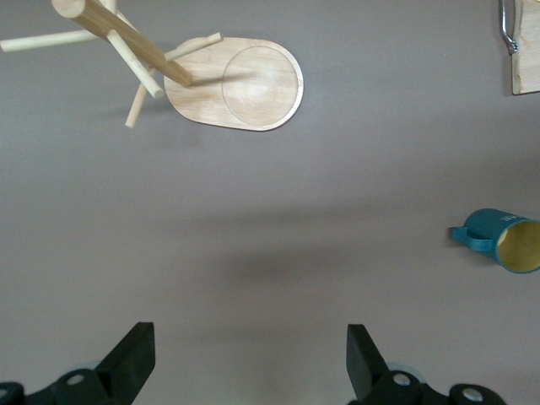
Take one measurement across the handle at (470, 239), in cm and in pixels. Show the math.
True span ≈ 6.4 cm
Edges: (452, 230), (491, 249)
Apparent span = √((491 - 452)² + (249 - 230)²) = 43 px
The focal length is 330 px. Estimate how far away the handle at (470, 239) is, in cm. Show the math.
Depth = focal length · true span / apparent span = 330 · 6.4 / 43 = 49.1 cm
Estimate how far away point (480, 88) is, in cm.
50.6
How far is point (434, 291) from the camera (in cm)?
57.1
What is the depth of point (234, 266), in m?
0.573
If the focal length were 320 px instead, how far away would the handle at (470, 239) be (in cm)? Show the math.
Depth = focal length · true span / apparent span = 320 · 6.4 / 43 = 47.6 cm
